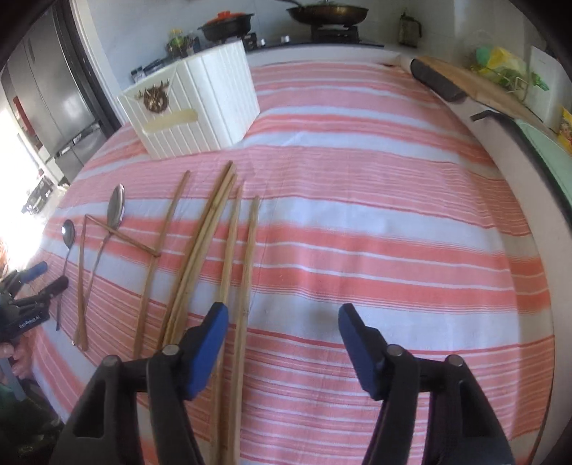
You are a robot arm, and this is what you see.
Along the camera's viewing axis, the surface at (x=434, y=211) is 6.2 in out.
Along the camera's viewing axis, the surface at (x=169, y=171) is 9.9 in out.
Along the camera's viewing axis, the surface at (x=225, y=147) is 9.9 in out.
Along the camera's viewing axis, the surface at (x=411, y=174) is 7.3 in out.
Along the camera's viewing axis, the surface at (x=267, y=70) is 19.5 in out.
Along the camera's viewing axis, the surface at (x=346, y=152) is 8.4 in out.
